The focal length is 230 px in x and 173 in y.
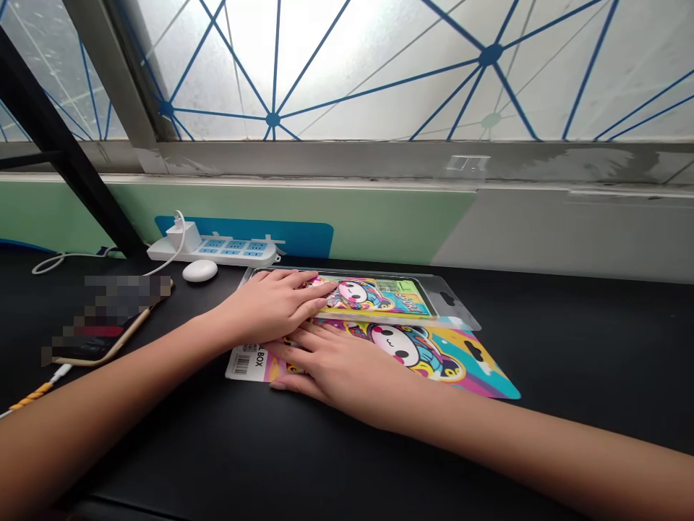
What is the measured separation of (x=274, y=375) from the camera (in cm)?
23.2

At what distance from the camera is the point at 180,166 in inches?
13.66

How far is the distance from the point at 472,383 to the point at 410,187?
1.044 feet

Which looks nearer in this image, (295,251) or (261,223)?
(261,223)

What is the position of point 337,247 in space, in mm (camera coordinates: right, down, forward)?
(-20, -34, 445)

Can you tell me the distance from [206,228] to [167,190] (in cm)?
10.8

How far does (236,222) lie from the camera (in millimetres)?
388

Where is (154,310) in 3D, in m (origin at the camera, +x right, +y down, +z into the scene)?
(-0.267, 0.096, 0.262)

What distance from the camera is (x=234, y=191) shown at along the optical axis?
0.351 m

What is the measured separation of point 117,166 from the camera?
14.30 inches

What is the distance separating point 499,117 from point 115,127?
63.0 cm

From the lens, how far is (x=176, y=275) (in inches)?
12.44

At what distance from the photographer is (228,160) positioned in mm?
361

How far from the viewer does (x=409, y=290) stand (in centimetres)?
34.9

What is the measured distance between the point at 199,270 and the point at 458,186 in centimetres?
42.2

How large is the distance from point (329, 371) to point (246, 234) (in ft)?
1.090

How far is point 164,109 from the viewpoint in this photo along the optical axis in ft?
0.944

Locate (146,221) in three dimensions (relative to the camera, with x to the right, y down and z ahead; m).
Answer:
(-0.384, -0.102, 0.355)

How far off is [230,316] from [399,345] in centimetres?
20.3
